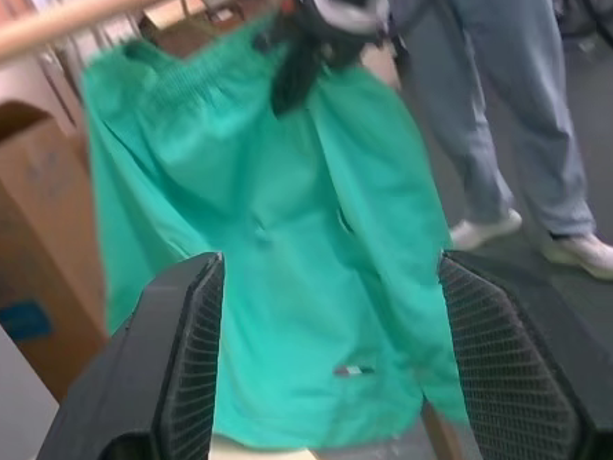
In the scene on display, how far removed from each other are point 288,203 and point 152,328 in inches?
13.65

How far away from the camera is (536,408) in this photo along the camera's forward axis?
0.07 metres

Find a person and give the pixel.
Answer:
[495,68]

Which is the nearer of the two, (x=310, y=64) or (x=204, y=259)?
(x=204, y=259)

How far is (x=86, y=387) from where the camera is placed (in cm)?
6.5

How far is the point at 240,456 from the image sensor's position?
14.09 inches

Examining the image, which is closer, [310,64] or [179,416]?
[179,416]

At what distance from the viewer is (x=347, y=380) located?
0.40m

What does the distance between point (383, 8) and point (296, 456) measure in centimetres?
29.5

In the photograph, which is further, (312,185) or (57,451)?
(312,185)

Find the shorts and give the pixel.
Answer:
(276, 247)

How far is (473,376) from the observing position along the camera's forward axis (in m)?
0.09

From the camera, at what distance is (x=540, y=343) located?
0.226 ft

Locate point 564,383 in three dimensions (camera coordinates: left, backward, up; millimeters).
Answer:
(-30, -64, -18)

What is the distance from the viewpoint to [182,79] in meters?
0.38

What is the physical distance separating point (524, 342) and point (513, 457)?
1.7 cm

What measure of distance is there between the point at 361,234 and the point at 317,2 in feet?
0.54

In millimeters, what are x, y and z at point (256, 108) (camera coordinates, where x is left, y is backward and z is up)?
(37, -396, 90)

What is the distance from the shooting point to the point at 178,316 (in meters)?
0.07
